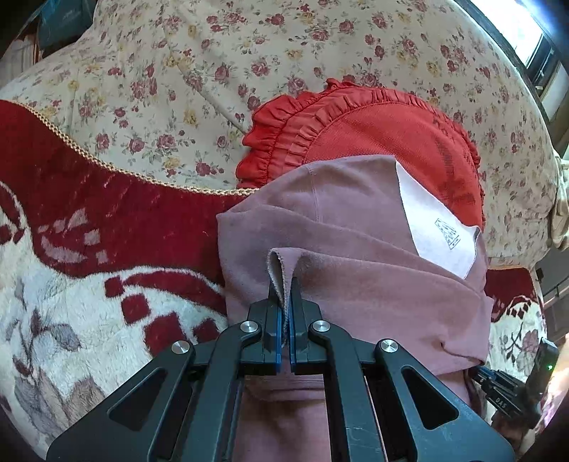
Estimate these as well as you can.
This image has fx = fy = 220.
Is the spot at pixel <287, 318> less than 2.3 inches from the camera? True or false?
false
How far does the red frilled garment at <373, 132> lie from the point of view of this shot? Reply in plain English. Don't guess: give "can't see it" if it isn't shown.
Looks like 7.7 inches.
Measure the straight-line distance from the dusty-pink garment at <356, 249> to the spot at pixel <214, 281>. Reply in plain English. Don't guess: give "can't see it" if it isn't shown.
The distance is about 4.5 inches.
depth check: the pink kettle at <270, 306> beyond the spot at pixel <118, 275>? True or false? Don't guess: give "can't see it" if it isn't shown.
can't see it
